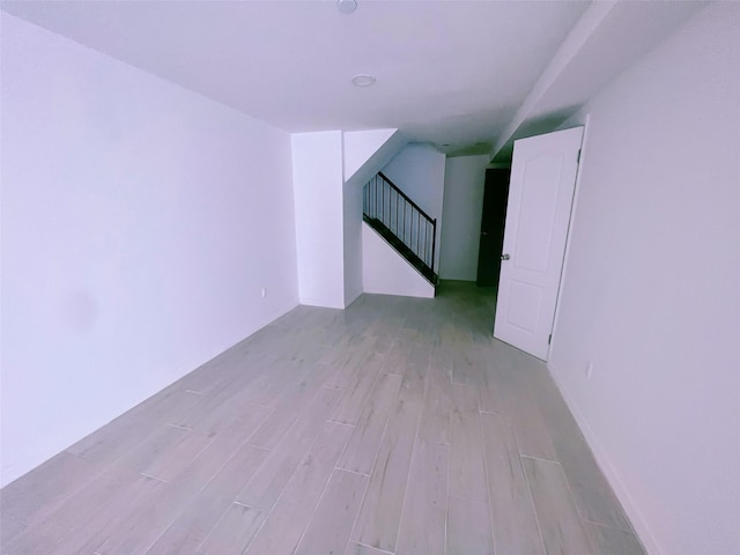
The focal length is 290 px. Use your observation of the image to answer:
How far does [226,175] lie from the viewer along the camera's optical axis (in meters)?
2.81

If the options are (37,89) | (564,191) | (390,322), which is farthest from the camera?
(390,322)

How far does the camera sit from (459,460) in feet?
5.51

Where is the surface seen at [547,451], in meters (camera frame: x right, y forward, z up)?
(1.09, 1.75, -1.07)

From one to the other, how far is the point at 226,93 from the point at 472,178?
4.54 metres

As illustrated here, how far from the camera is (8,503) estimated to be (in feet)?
4.65

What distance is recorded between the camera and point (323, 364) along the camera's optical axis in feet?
8.92

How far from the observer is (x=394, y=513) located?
54.2 inches

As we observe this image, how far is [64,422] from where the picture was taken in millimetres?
1733

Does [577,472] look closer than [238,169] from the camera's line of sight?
Yes

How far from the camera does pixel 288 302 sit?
4105 mm

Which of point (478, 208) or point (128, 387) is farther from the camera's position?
point (478, 208)

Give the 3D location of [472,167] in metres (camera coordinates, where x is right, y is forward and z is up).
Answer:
(1.99, 5.56, 2.15)

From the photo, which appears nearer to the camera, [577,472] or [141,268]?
[577,472]

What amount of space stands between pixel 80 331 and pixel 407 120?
11.0 feet

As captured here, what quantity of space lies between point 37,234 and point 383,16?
2.17 m

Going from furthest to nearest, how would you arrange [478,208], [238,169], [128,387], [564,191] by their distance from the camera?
1. [478,208]
2. [238,169]
3. [564,191]
4. [128,387]

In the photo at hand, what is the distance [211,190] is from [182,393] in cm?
178

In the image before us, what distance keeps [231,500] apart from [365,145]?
12.1ft

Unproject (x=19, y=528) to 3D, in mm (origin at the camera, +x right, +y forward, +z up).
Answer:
(-1606, 1307, -1151)

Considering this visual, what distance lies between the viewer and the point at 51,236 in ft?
5.31

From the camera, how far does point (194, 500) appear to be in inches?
57.1

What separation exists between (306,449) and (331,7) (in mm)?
2382
